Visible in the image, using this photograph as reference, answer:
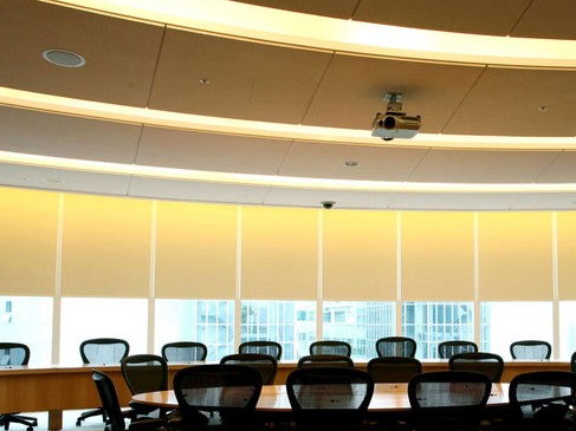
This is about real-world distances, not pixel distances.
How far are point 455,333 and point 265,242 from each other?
395 cm

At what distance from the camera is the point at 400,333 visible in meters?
10.1

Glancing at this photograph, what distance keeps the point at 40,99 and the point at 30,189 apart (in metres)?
3.24

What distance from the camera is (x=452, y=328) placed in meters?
10.3

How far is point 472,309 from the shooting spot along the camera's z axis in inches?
405

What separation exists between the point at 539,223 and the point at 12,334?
9385mm

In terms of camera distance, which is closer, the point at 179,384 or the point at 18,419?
the point at 179,384

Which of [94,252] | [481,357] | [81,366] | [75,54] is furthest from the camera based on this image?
[94,252]

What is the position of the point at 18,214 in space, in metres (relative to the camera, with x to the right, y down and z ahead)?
(-4.22, 0.02, 8.94)

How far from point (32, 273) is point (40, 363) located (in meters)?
1.43

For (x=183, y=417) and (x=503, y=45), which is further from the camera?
(x=503, y=45)

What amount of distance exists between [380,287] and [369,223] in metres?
1.20

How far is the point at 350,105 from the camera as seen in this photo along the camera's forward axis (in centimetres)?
561

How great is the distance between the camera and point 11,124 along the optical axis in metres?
5.90

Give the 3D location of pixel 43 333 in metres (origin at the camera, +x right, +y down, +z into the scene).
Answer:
(-3.95, 1.93, 8.94)

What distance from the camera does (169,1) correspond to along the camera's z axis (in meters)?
4.51

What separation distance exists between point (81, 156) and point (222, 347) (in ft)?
14.5

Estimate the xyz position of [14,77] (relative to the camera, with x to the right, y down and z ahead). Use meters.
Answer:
(-2.28, -1.13, 4.93)

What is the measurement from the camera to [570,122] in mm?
5910

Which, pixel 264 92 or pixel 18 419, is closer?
pixel 264 92

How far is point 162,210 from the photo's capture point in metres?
9.72

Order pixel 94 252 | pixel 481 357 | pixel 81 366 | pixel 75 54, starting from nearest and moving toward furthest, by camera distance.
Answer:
pixel 75 54, pixel 481 357, pixel 81 366, pixel 94 252

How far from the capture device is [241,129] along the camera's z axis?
250 inches
